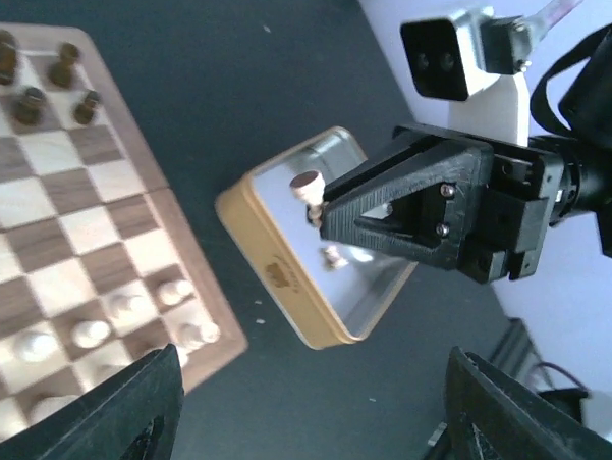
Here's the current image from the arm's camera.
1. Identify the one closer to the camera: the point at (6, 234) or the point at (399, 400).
the point at (6, 234)
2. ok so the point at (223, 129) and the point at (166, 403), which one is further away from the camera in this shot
the point at (223, 129)
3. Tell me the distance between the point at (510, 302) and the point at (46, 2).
80.8 centimetres
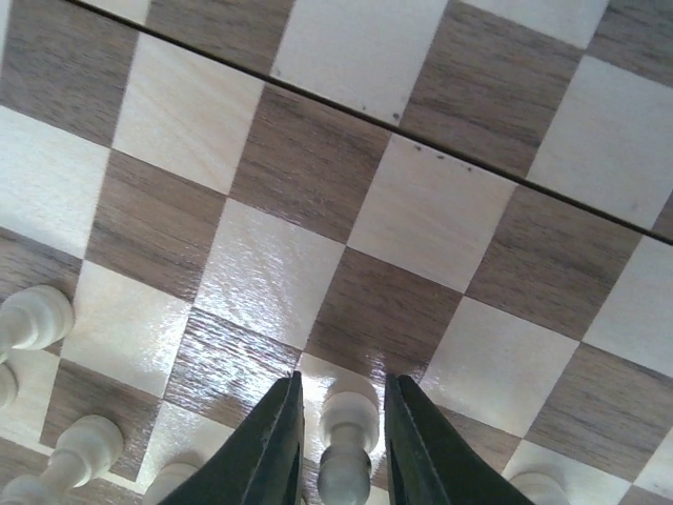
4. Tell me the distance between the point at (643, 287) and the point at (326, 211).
7.5 centimetres
